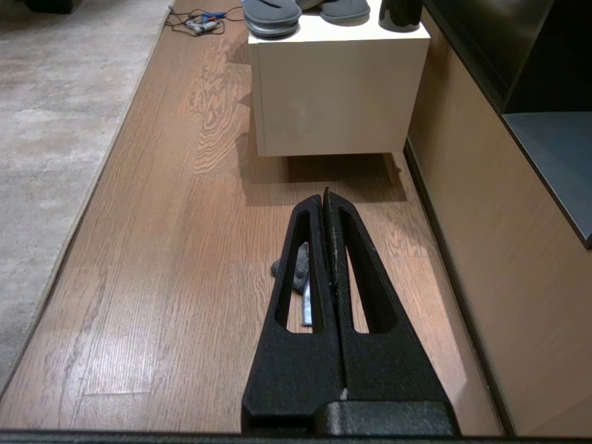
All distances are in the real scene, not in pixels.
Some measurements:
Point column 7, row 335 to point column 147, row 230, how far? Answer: 0.372 metres
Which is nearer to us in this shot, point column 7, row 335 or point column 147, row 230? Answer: point column 7, row 335
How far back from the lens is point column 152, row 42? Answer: 1.724 metres
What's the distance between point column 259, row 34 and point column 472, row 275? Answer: 0.672 metres
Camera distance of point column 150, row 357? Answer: 0.786 metres
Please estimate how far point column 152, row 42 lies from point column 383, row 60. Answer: 1.269 metres
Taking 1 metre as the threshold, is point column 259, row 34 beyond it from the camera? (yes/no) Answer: no
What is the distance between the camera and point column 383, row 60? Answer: 0.871 metres
